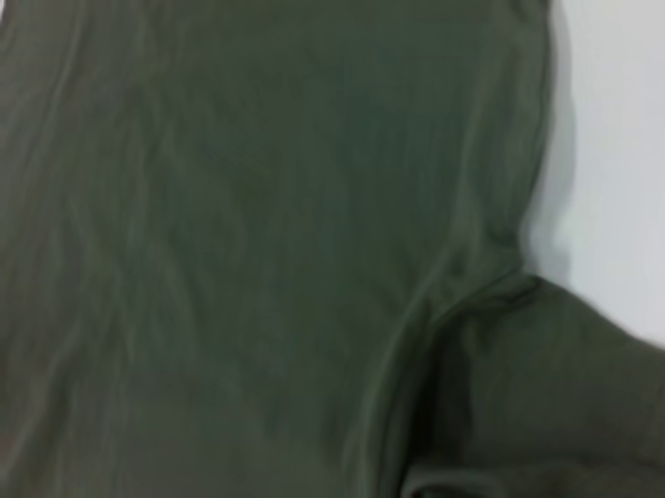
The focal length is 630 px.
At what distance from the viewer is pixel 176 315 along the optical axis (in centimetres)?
34.4

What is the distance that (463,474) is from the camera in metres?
0.23

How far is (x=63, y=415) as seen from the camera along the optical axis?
0.36 meters

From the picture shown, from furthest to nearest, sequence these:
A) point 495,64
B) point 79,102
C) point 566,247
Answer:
point 79,102 > point 495,64 > point 566,247

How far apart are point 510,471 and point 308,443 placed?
0.288 feet

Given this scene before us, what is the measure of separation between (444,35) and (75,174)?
27.8 centimetres

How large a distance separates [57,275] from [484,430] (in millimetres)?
302

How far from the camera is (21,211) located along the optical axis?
1.538ft

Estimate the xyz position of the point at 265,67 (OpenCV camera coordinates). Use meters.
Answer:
(-0.044, -0.111, 0.379)

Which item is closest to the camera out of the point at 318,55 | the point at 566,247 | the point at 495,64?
the point at 566,247

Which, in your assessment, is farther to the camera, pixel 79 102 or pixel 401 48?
pixel 79 102

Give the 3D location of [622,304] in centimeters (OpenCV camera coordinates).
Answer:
(10.2, 1.9, 22.8)

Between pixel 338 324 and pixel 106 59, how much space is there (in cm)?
32.0

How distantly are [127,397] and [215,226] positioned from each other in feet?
0.34

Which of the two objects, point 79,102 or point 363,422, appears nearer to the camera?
point 363,422

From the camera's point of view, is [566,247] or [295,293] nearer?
[566,247]

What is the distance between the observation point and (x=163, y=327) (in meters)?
0.34

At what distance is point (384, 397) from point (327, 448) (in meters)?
0.03

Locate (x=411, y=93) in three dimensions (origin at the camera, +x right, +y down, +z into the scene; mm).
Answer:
(36, -78, 311)

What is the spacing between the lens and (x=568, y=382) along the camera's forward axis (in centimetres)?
22.9

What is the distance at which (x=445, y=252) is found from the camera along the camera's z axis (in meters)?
0.27

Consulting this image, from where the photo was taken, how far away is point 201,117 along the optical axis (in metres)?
0.40

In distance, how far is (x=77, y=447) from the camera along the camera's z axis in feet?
1.14
